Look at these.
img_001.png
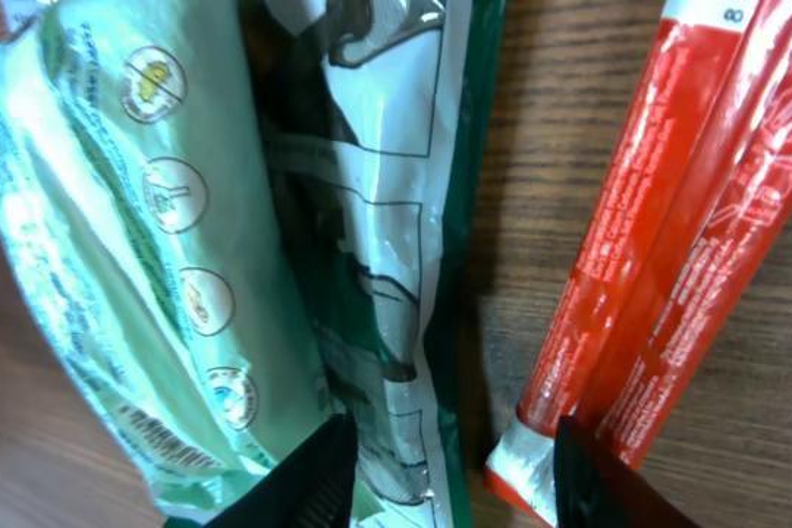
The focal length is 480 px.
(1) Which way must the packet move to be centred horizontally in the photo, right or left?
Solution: Right
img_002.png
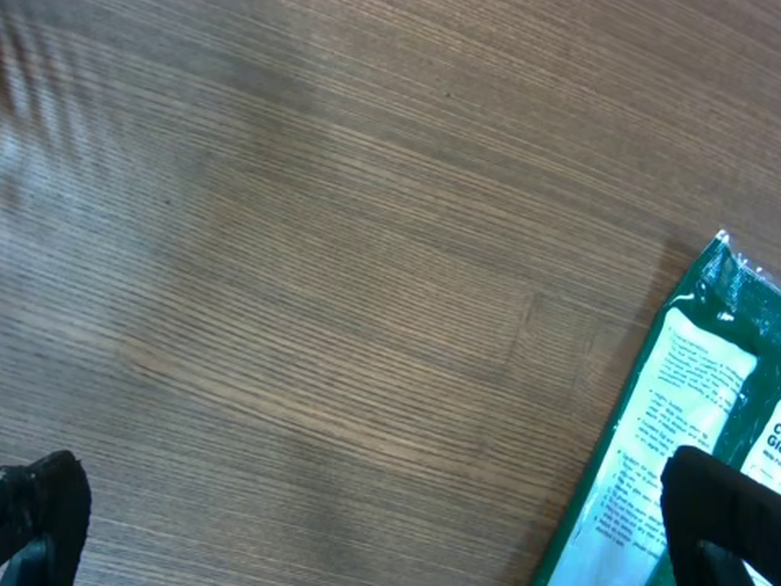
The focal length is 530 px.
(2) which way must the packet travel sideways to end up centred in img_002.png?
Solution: Left
